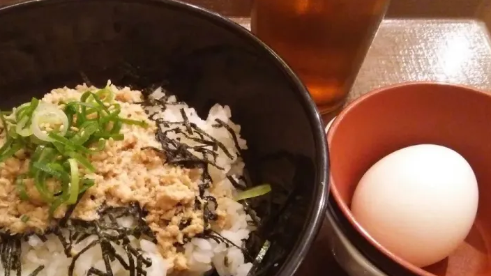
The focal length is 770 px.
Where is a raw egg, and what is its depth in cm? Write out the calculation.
Position in the image: (418, 203)
Opposite edges: (357, 221), (477, 185)
Apparent size = √((477 − 357)² + (221 − 185)²) = 125 px
Real size ≈ 5.0 cm
Depth = focal length × real size / apparent size = 770 × 5.0 / 125 = 30.8 cm
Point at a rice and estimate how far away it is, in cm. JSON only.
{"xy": [107, 271], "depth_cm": 30.1}
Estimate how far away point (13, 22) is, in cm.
35.0
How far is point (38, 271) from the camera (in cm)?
30.4
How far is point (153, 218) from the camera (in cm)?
30.8
